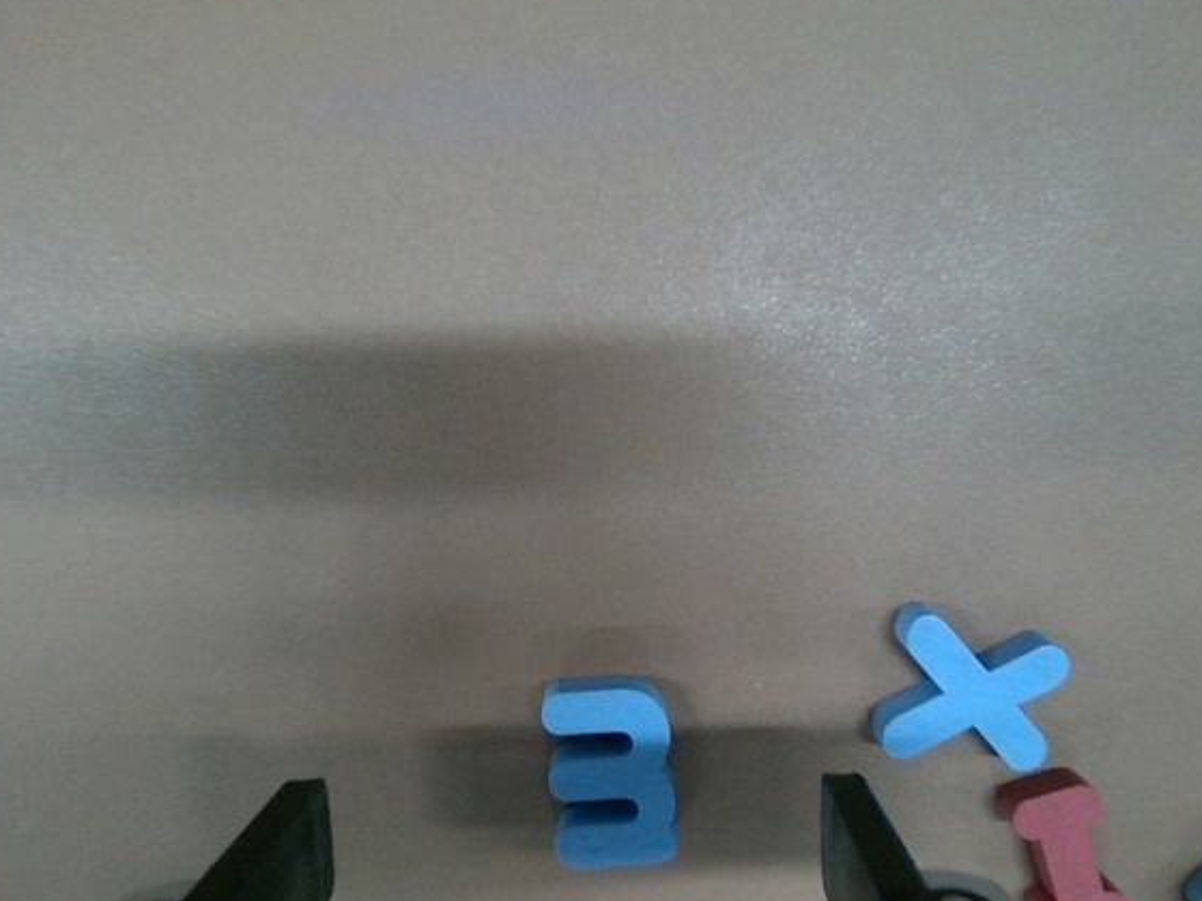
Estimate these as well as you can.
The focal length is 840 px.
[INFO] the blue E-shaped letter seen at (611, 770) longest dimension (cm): 4
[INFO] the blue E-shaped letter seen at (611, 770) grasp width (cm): 2
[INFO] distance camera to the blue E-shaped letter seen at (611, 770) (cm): 16
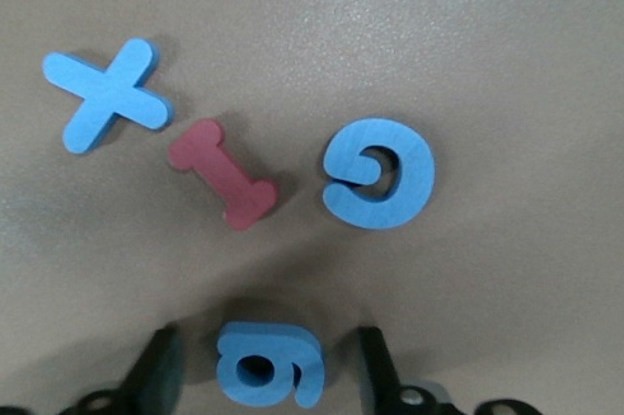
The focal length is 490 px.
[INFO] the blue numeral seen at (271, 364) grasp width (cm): 3
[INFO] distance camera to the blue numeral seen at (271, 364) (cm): 15
